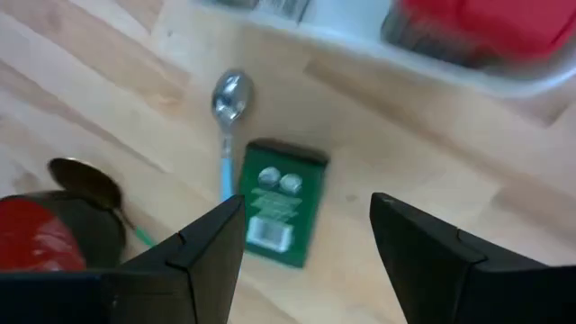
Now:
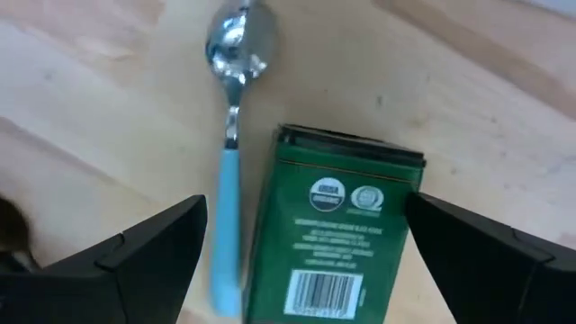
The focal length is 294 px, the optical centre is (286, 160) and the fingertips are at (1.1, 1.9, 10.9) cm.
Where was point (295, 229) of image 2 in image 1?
[251, 195]
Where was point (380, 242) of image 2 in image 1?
[301, 207]
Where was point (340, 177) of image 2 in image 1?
[277, 168]
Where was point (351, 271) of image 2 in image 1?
[284, 223]
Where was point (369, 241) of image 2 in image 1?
[295, 206]
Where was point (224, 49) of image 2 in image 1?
[222, 100]
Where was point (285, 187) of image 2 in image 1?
[246, 176]
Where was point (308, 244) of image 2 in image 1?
[258, 204]
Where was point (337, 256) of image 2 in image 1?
[276, 212]
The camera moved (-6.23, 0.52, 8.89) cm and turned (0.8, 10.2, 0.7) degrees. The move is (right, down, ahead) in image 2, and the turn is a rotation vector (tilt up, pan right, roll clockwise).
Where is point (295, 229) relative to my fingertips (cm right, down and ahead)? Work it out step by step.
Same point in image 1: (251, 195)
Lens distortion: small
Without the rotation = (251, 195) rotated by (-0.8, -10.2, -0.7) degrees = (197, 201)
Parallax in x = 197 - 295 = -98 px
Pixels from centre = 197 - 286 = -89 px
Depth = (focal length * move right - pixels from centre * move ahead) / parallax = (294 * (-6.23) - (-89) * 8.89) / (-98) = (-1831.62 - (-791.21)) / (-98) = -1040.41 / (-98) = 10.6 cm
Right of the camera = (x - centre x) * depth / focal length = (295 - 286) * 10.6 / 294 = 0.3 cm
Down from the camera = (y - centre y) * depth / focal length = (229 - 160) * 10.6 / 294 = 2.5 cm
Offset = (right, down, depth) - fingertips = (0.3, 2.5, 10.6) - (1.1, 1.9, 10.9) = (-0.8, 0.6, -0.3) cm
Between the fingers? yes
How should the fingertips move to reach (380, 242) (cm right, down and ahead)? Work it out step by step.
Same point in image 1: (301, 207)
Lens distortion: small
Without the rotation = (301, 207) rotated by (-0.8, -10.2, -0.7) degrees = (249, 212)
Parallax in x = 249 - 380 = -131 px
Pixels from centre = 249 - 286 = -37 px
Depth = (focal length * move right - pixels from centre * move ahead) / parallax = (294 * (-6.23) - (-37) * 8.89) / (-131) = (-1831.62 - (-328.93)) / (-131) = -1502.69 / (-131) = 11.5 cm
Right of the camera = (x - centre x) * depth / focal length = (380 - 286) * 11.5 / 294 = 3.7 cm
Down from the camera = (y - centre y) * depth / focal length = (242 - 160) * 11.5 / 294 = 3.2 cm
Offset = (right, down, depth) - fingertips = (3.7, 3.2, 11.5) - (1.1, 1.9, 10.9) = (2.6, 1.3, 0.6) cm
Between the fingers? maybe
